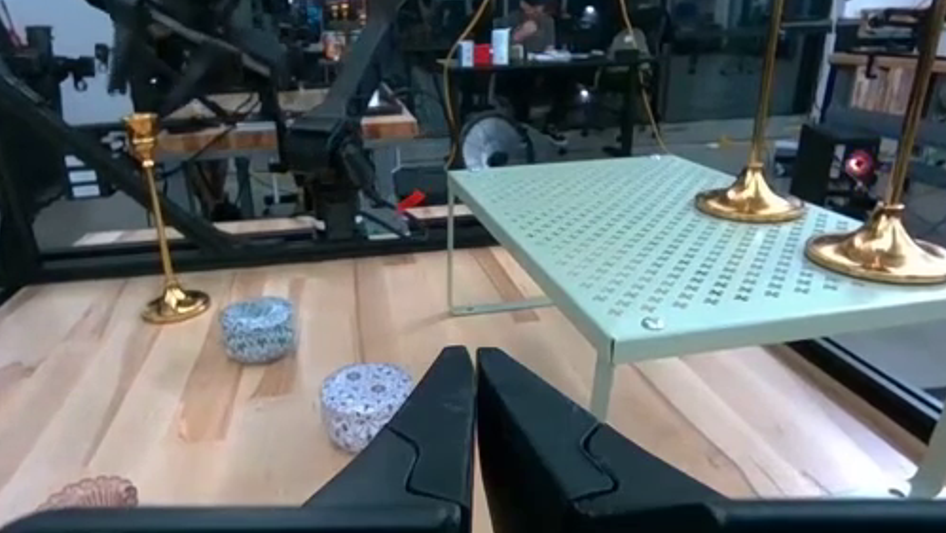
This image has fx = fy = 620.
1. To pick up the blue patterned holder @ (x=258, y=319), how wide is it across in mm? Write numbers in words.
Sixty millimetres.
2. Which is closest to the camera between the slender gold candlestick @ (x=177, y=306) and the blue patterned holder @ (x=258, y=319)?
The blue patterned holder.
